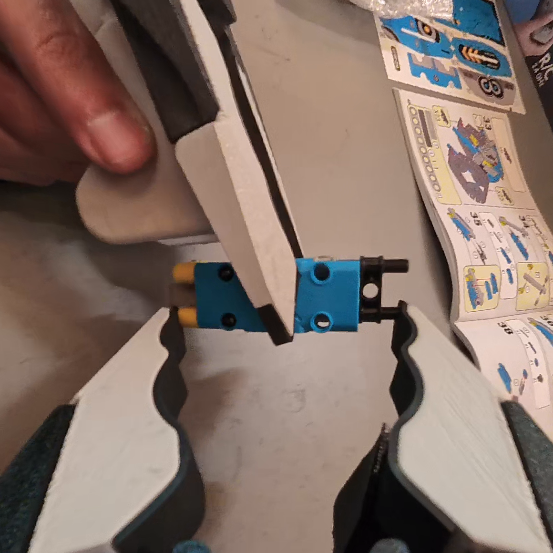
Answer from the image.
Prompt: What's the depth to the open instruction booklet at pixel x=495, y=232?
A) 20.0 cm
B) 29.3 cm
C) 43.0 cm
Response: B

Prompt: distance camera the sticker sheet at pixel x=445, y=49
A) 56.3 cm
B) 133.9 cm
C) 36.5 cm
D) 86.8 cm
Response: C

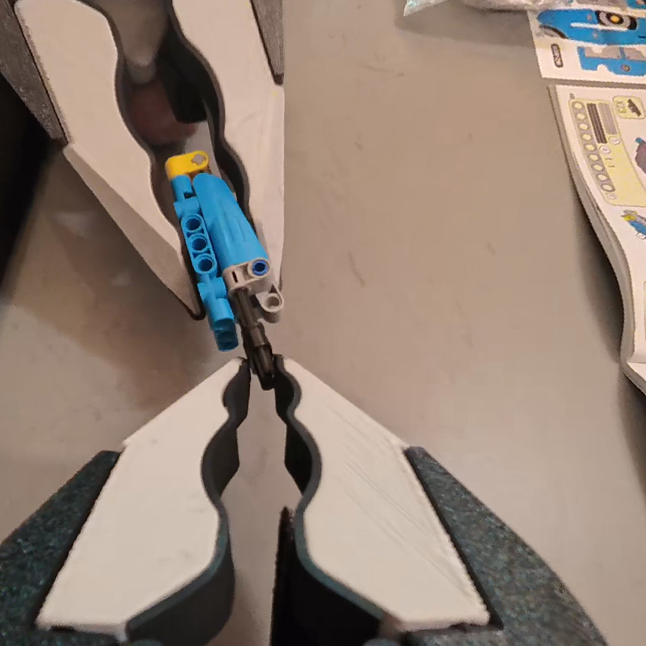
Prompt: What's the depth to the thin black pin at pixel x=256, y=341?
A) 3.0 cm
B) 28.7 cm
C) 13.5 cm
D) 6.4 cm
Response: C

Prompt: distance camera the assembly at pixel x=215, y=241
A) 14.9 cm
B) 27.9 cm
Response: A

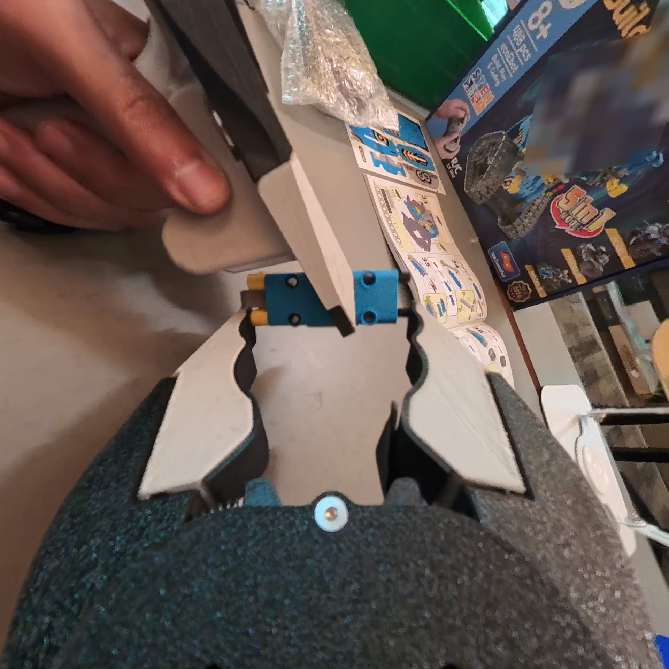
Prompt: What's the depth to the green bin at pixel x=416, y=43?
A) 21.9 cm
B) 13.6 cm
C) 35.2 cm
D) 8.4 cm
Response: C

Prompt: distance camera the point at x=45, y=359
A) 18.4 cm
B) 12.5 cm
Response: B

